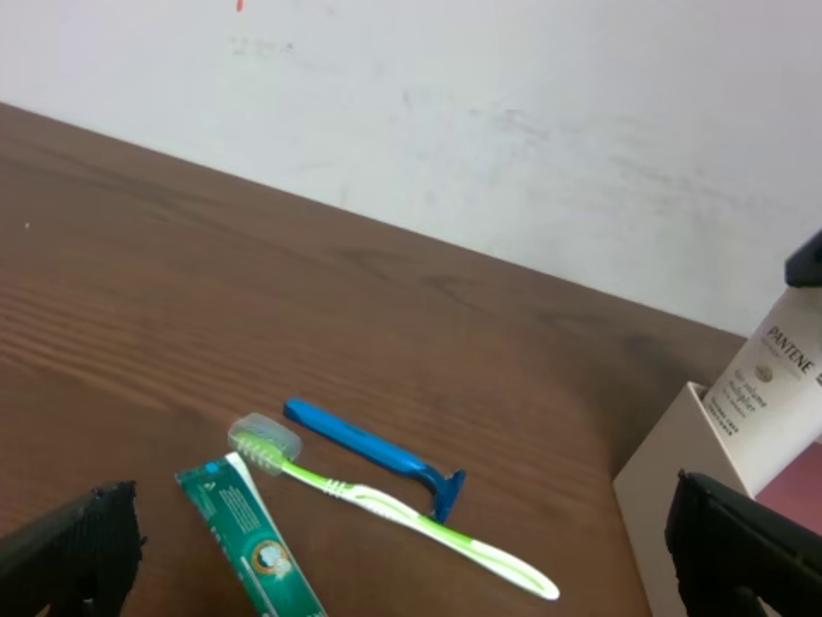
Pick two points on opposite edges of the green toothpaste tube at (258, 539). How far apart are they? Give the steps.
Real span ≈ 2.3 cm
Endpoints: (228, 558), (276, 529)
Apparent span = sqrt((276 - 228)^2 + (558 - 529)^2) = 56 px
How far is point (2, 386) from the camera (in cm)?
29.2
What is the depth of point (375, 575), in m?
0.266
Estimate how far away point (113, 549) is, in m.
0.086
